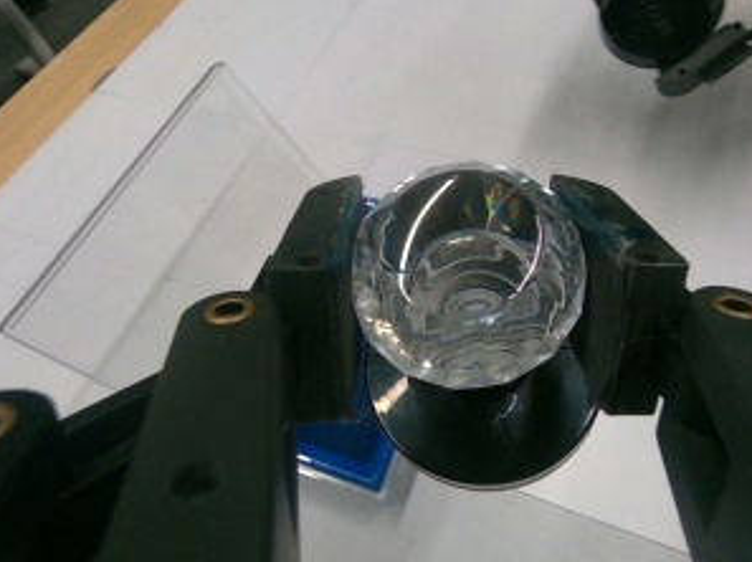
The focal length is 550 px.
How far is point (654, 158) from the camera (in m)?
0.297
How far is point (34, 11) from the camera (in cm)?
177.3
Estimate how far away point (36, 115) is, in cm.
41.3
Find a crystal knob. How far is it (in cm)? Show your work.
Position in the image: (467, 249)
Endpoints: (468, 165), (468, 388)
Span in pixels = 388 − 165 = 223 px
Physical span ≈ 4.1 cm
Depth = focal length × physical span / span in pixels = 550 × 4.1 / 223 = 10.1 cm
